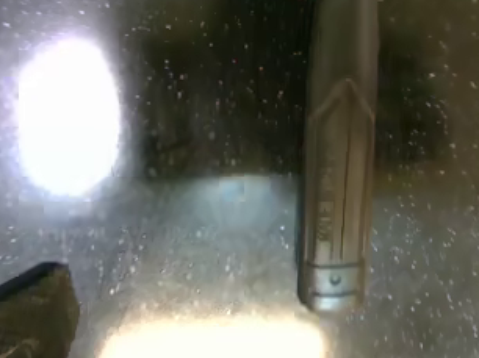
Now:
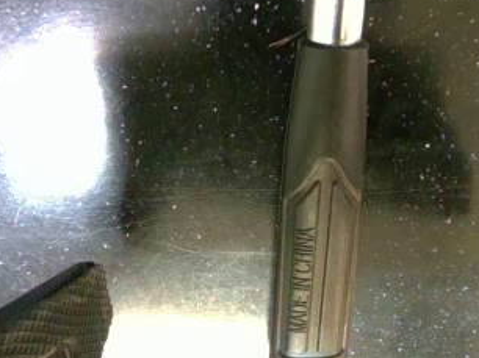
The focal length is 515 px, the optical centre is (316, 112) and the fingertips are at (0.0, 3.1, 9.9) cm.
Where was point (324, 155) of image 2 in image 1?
[343, 76]
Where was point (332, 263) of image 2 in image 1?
[352, 176]
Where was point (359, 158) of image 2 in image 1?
[372, 82]
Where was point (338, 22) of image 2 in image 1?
out of view
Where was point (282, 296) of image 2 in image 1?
[309, 209]
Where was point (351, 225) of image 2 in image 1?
[367, 142]
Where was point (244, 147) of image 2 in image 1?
[272, 81]
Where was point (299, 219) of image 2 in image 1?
[323, 136]
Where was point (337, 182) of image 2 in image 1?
[354, 100]
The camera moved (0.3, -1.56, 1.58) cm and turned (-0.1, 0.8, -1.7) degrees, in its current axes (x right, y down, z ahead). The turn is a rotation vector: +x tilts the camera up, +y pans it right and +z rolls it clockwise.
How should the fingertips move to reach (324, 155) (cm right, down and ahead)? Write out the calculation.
Match in image 1: (343, 76)
Lens distortion: small
Without the rotation = (343, 76) rotated by (0.1, -0.8, 1.7) degrees = (337, 76)
Disparity in y = 76 - 155 = -79 px
Pixels from centre = 76 - 112 = -36 px
Depth = (focal length * move down - pixels from centre * move ahead) / disparity = (515 * (-1.56) - (-36) * 1.58) / (-79) = (-803.4 - (-56.88)) / (-79) = -746.52 / (-79) = 9.4 cm
Right of the camera = (x - centre x) * depth / focal length = (324 - 316) * 9.4 / 515 = 0.1 cm
Down from the camera = (y - centre y) * depth / focal length = (155 - 112) * 9.4 / 515 = 0.8 cm
From the fingertips = (right, down, depth) - fingertips = (0.1, 0.8, 9.4) - (0.0, 3.1, 9.9) = (0.1, -2.3, -0.5) cm
Would the fingertips close on that exact spot? no
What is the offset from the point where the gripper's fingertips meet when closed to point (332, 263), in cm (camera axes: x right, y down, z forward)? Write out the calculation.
Match in image 1: (352, 176)
Lens distortion: small
Without the rotation = (352, 176) rotated by (0.1, -0.8, 1.7) degrees = (343, 176)
Disparity in y = 176 - 263 = -87 px
Pixels from centre = 176 - 112 = 64 px
Depth = (focal length * move down - pixels from centre * move ahead) / disparity = (515 * (-1.56) - 64 * 1.58) / (-87) = (-803.4 - 101.12) / (-87) = -904.52 / (-87) = 10.4 cm
Right of the camera = (x - centre x) * depth / focal length = (332 - 316) * 10.4 / 515 = 0.3 cm
Down from the camera = (y - centre y) * depth / focal length = (263 - 112) * 10.4 / 515 = 3.0 cm
From the fingertips = (right, down, depth) - fingertips = (0.3, 3.0, 10.4) - (0.0, 3.1, 9.9) = (0.3, -0.1, 0.5) cm
Would the fingertips close on that exact spot? yes
